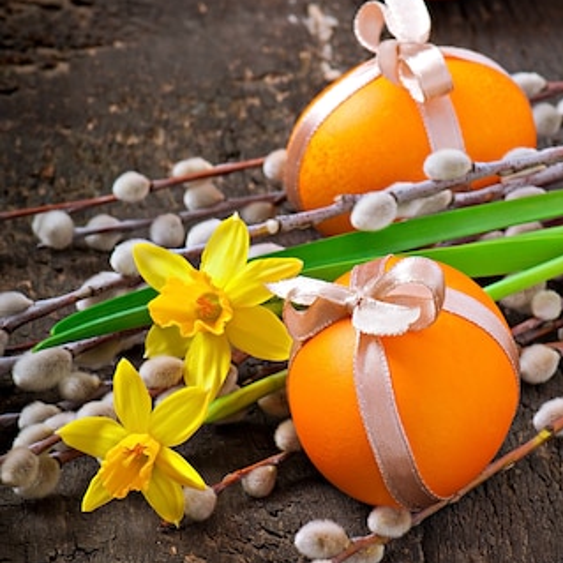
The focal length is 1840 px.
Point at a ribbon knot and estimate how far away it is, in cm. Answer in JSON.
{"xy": [366, 299], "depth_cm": 39.2}
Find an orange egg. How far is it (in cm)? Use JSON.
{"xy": [396, 133], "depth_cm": 43.6}
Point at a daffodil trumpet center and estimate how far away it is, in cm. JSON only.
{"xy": [193, 306], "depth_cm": 40.2}
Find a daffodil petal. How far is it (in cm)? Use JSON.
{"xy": [226, 251], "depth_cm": 40.2}
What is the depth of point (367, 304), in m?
0.390
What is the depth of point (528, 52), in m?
0.533
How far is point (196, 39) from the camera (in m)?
0.539
